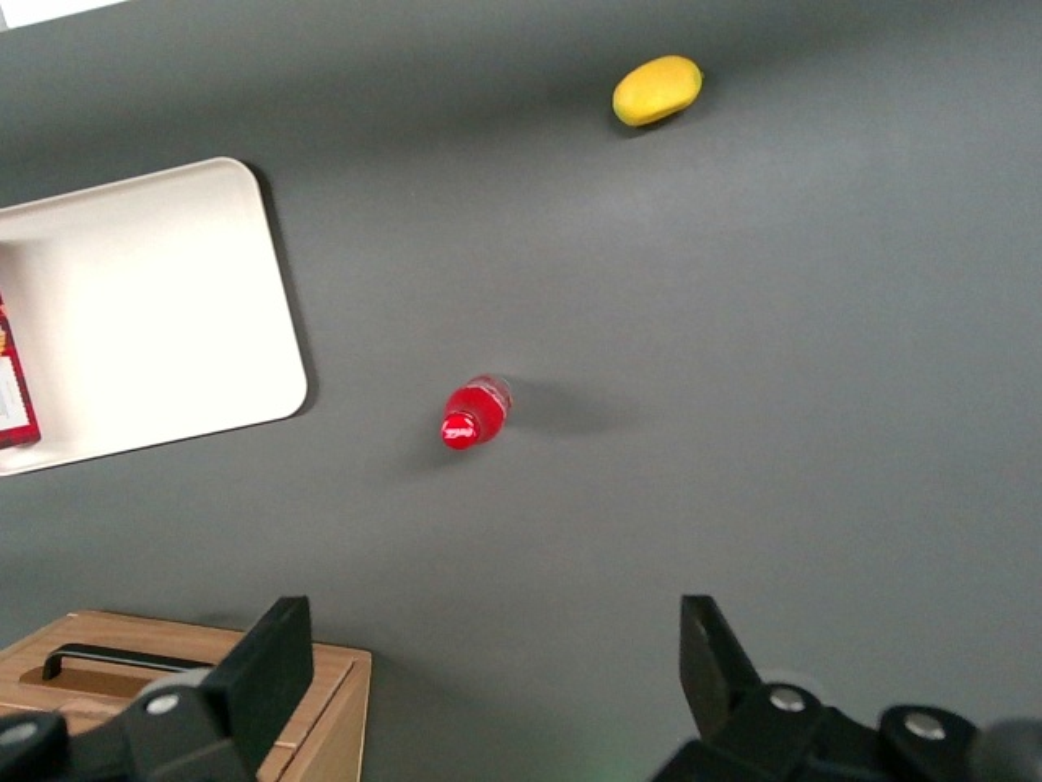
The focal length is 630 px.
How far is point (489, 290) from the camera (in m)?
0.635
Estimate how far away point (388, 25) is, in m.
0.607
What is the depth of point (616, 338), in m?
0.637
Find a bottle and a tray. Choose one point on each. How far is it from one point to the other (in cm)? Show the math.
Bottle: pixel (479, 406), depth ≈ 51.2 cm
Tray: pixel (142, 289), depth ≈ 64.4 cm
Offset in the image plane ≈ 37.9 cm
Depth offset = 64.4 - 51.2 = 13.2 cm
Straight-line distance = √(offset in the image plane² + depth offset²) = √(37.9² + 13.2²) = 40.1 cm
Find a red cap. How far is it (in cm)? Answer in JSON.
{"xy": [461, 432], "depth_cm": 46.9}
